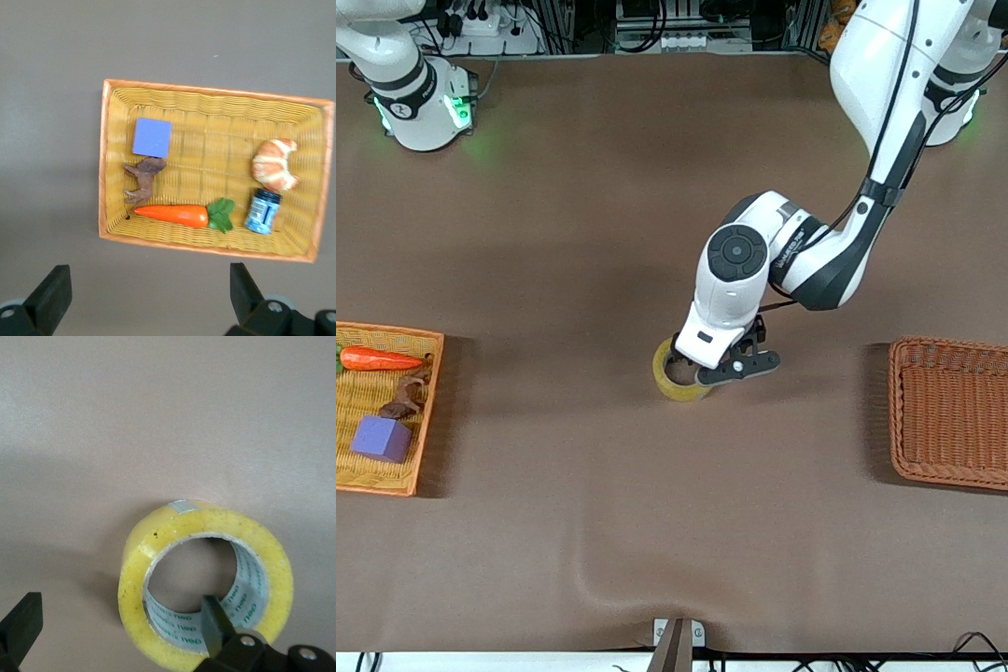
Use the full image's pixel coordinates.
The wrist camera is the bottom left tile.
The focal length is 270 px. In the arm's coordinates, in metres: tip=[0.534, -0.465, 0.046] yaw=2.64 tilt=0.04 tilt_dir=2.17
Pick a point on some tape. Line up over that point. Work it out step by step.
Tape: pixel (144, 596)
Where the gripper would land: (122, 607)
Error right in the picture ≈ 0.014 m
Error up in the picture ≈ 0.006 m
Picture right, in the arm's axes = (cos(yaw), sin(yaw)) = (cos(2.64), sin(2.64)) = (-0.877, 0.481)
Picture up, in the arm's axes = (-sin(yaw), cos(yaw)) = (-0.481, -0.877)
Move = error right * picture right + error up * picture up = 0.014 * (-0.877, 0.481) + 0.006 * (-0.481, -0.877) = (-0.015, 0.001) m
Goal = tip + move = (0.534, -0.465) + (-0.015, 0.001) = (0.519, -0.464) m
Distance to move = sqrt((-0.015)^2 + 0.001^2) = 0.015 m
Lined up to begin with (within 0.02 m)? 0.015 < 0.02, so yes
